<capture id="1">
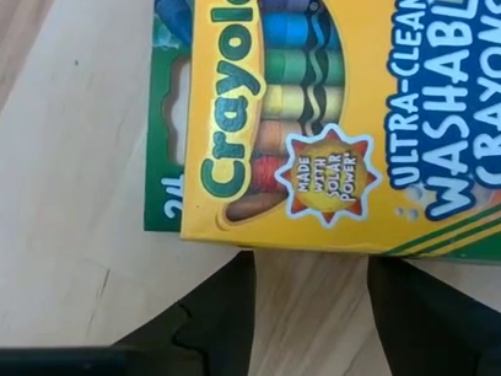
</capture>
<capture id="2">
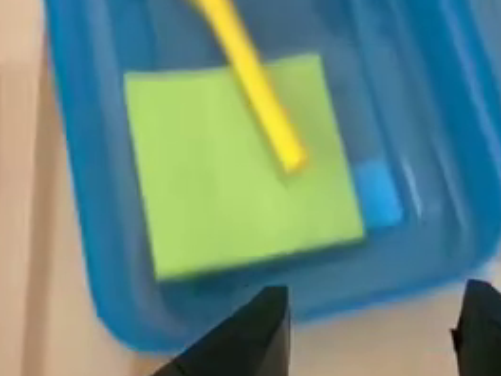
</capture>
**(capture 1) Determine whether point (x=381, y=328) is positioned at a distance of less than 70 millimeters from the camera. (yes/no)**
No.

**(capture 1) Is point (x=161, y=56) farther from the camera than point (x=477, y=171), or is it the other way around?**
Point (x=161, y=56).

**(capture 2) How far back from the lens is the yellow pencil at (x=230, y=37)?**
Around 240 millimeters.

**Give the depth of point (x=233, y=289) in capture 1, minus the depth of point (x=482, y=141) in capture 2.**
-132 millimeters.

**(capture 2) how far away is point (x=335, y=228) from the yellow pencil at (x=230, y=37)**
Around 84 millimeters.

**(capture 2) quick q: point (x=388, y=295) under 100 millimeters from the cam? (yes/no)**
No.

